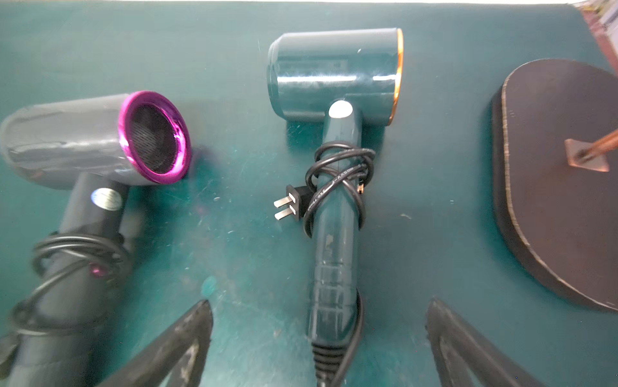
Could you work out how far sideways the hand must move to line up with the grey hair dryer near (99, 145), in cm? The sideways correction needed to align the end effector with the grey hair dryer near (99, 145) is 18 cm to the left.
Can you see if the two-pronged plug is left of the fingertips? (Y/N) Y
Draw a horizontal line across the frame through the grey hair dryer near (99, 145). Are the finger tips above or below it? The finger tips appear below the grey hair dryer near (99, 145) in the frame.
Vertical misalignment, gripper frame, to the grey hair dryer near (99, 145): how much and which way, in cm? In the wrist camera image, the vertical offset of the grey hair dryer near (99, 145) from the gripper's pointing line is 4 cm up.
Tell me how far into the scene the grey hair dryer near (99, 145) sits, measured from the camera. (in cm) The range from the camera to the grey hair dryer near (99, 145) is 18 cm.
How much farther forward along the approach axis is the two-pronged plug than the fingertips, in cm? The axial distance from the jaws to the two-pronged plug is 10 cm.
